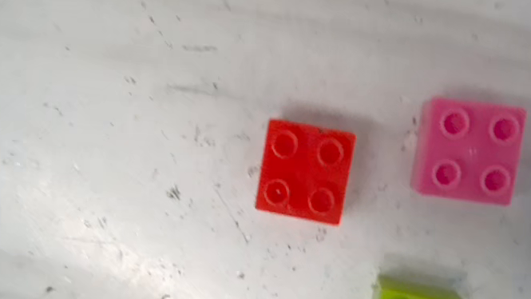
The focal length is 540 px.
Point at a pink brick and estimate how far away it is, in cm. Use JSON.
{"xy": [470, 134], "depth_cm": 18.4}
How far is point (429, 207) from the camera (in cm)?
20.7
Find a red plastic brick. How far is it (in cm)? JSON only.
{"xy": [306, 165], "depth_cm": 19.5}
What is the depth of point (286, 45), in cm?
20.8
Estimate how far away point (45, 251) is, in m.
0.229
